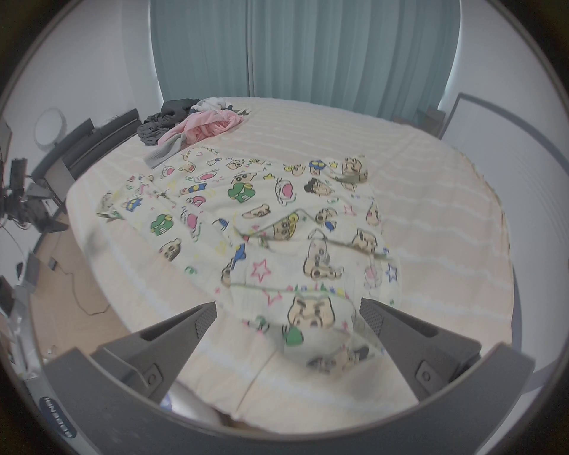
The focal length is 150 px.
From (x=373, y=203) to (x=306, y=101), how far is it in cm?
145.1

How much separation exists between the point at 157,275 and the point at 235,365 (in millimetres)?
175

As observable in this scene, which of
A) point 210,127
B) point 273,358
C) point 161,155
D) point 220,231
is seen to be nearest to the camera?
point 273,358

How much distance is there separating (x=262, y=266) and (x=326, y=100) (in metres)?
1.57

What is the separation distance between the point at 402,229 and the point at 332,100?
1.43 metres

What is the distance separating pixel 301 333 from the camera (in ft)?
0.44

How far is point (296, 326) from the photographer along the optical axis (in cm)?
14.2

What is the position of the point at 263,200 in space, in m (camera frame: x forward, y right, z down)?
(0.288, -0.039, -0.051)

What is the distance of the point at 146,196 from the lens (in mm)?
262

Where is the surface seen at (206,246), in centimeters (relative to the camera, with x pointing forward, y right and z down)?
(21.5, -11.7, 2.8)

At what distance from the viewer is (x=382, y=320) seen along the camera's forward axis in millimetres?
66

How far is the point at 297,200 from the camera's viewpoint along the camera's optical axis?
0.959ft

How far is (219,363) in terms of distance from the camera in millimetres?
137

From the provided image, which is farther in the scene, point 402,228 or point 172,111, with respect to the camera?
point 172,111

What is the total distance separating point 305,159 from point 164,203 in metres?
0.35

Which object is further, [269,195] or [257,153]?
[257,153]

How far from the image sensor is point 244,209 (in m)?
0.28

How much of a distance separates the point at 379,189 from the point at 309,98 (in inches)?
54.07

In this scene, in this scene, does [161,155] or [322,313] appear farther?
[161,155]

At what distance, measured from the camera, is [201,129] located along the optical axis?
45.9 cm

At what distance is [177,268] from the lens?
0.19 m

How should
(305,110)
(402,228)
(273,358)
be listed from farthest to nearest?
(305,110), (402,228), (273,358)

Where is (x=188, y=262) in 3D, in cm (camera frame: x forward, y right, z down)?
(19.6, -13.7, 4.9)
